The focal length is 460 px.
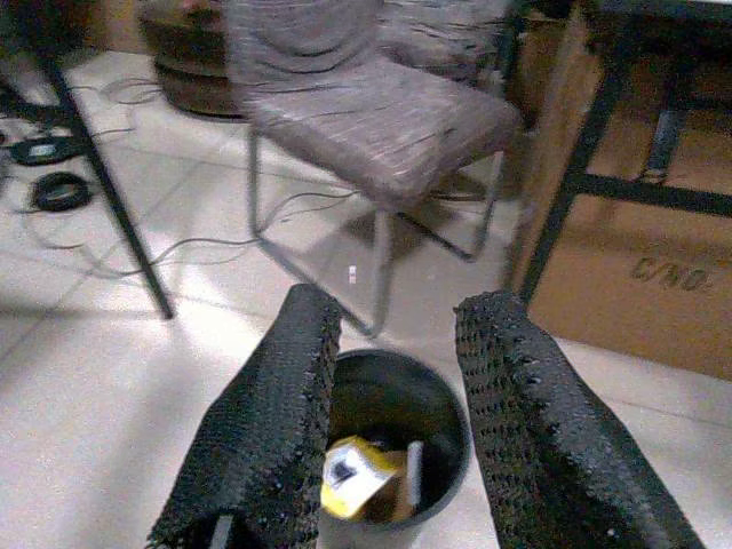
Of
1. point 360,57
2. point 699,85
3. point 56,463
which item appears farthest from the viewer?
point 360,57

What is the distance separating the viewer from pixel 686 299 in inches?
32.03

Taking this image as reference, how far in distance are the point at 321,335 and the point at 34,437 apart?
95.1cm

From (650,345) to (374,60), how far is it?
0.817m

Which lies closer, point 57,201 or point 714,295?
point 714,295

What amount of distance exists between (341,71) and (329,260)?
421mm

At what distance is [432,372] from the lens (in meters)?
0.614

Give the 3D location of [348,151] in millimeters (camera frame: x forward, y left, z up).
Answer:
(728, 24, 186)

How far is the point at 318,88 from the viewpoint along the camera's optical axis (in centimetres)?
90.1

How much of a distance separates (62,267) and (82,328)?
21.3 cm

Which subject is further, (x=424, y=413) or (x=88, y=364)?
(x=88, y=364)

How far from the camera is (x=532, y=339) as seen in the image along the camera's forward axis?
0.076m

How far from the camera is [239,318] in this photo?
3.245 ft

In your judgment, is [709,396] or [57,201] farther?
[57,201]

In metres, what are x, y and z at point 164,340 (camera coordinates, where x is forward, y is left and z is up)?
(0.943, 0.404, -0.142)

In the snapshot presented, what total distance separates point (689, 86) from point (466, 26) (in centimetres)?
76.3

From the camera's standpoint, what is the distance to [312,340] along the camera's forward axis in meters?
0.076

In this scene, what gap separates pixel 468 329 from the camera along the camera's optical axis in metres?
0.097

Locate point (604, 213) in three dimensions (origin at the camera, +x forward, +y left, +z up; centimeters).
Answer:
(74.9, -39.0, 9.2)

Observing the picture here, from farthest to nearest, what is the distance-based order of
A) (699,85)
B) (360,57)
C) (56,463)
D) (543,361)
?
(360,57)
(56,463)
(699,85)
(543,361)

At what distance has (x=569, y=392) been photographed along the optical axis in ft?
0.211

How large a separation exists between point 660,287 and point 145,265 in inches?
36.94

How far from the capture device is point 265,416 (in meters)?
0.061
